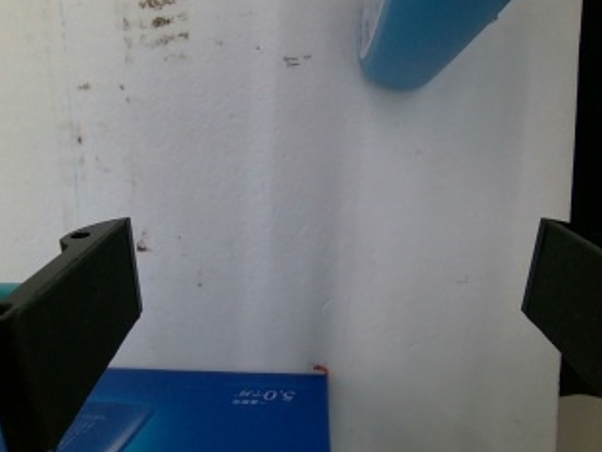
**Question:** camera distance: the spot at (91, 416) less than the spot at (262, 276)?
**Answer:** Yep

**Question:** From this vantage point, how far off is the spot at (439, 402)? No need to be exact.
**Answer:** 261 mm

**Question:** What is the depth value of the spot at (539, 424)? No need to be exact.
**Answer:** 260 mm

**Question:** At what distance from the camera does the spot at (376, 376) appear? No need to be exact.
**Answer:** 260 mm

**Question:** Estimate how far from the lens the spot at (539, 174) is. No need to be exact.
**Answer:** 244 mm

**Question:** Say the depth of the spot at (91, 145). No need to be exact.
**Answer:** 252 mm

